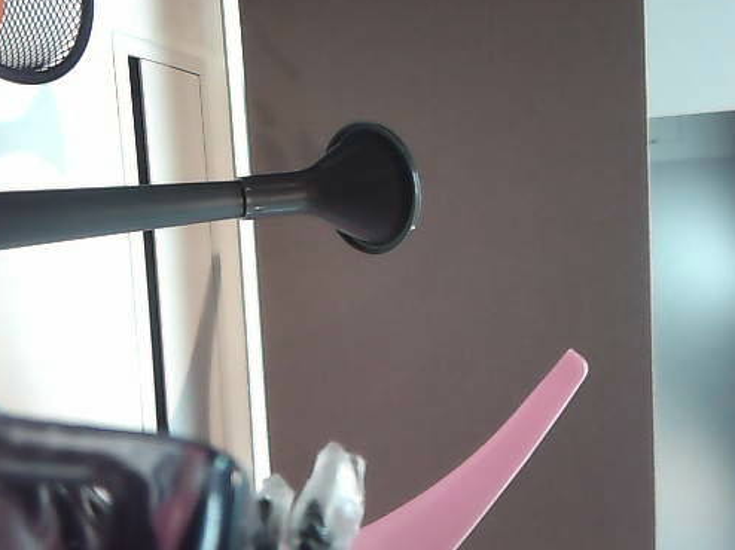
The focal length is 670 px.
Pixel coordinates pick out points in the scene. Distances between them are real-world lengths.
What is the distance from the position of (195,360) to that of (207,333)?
26 millimetres

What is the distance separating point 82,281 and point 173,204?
22.1cm

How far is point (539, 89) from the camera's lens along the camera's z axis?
498 mm

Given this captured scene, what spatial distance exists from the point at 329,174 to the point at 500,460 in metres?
0.200

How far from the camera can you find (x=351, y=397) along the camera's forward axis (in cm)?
59.3

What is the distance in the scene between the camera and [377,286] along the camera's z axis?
0.569 metres

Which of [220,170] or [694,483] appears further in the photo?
[694,483]

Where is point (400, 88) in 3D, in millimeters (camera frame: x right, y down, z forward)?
(27, -149, 536)

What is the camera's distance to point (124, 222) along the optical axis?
23.0cm

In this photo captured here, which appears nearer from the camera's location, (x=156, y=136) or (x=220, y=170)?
(x=156, y=136)

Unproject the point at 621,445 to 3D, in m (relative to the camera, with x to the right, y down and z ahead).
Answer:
(0.189, 0.127, 0.517)

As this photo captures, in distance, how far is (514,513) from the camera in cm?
55.2

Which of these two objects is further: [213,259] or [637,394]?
[213,259]

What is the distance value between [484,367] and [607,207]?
15.6 centimetres

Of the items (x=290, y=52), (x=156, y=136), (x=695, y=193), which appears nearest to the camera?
(x=156, y=136)

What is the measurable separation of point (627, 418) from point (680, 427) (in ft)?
12.590

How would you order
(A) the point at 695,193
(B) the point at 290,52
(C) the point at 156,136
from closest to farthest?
(C) the point at 156,136 < (B) the point at 290,52 < (A) the point at 695,193

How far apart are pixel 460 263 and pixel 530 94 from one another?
0.457 feet

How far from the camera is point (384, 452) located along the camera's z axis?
58.7cm

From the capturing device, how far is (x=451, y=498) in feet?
1.239

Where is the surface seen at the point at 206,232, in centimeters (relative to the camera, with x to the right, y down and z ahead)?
(-13.5, -3.6, 56.2)

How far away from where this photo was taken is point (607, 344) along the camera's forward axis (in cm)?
50.9

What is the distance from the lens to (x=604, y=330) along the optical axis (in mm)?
509
